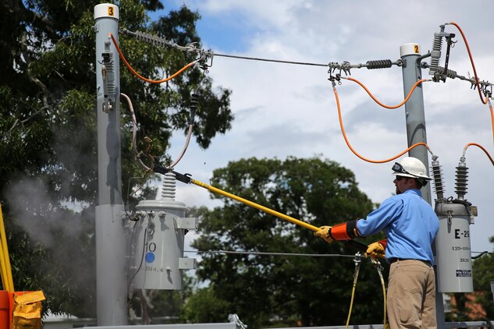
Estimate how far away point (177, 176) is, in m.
5.891
